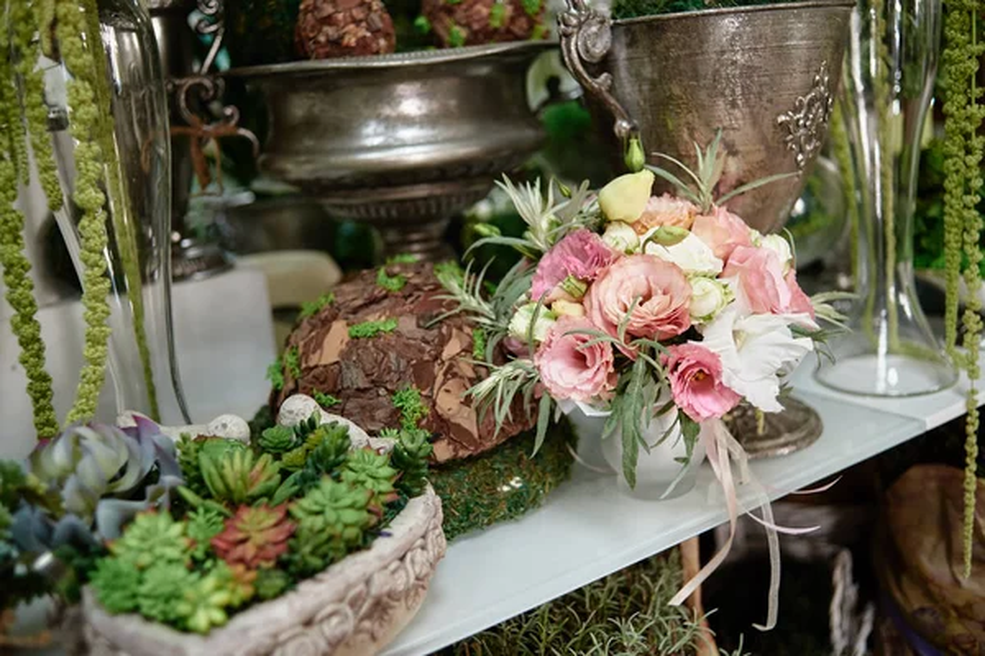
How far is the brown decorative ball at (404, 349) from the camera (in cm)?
73.0
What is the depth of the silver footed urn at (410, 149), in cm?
88.3
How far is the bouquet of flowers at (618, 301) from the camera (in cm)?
67.4
